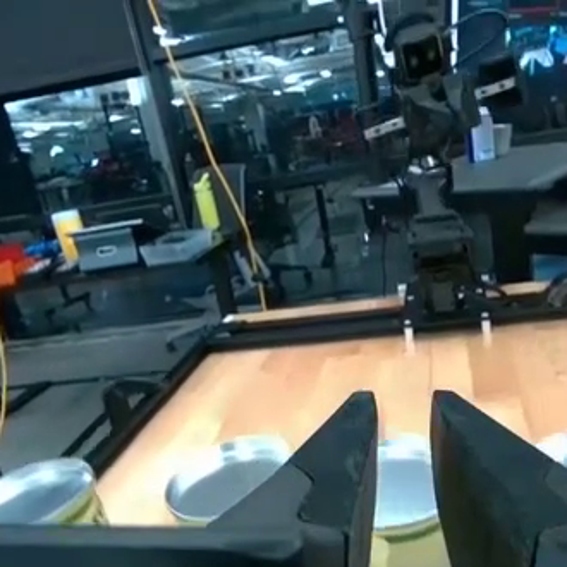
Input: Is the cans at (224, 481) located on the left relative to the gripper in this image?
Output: yes
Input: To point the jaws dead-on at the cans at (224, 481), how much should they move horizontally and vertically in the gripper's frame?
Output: left 7.5 cm / down 12.2 cm
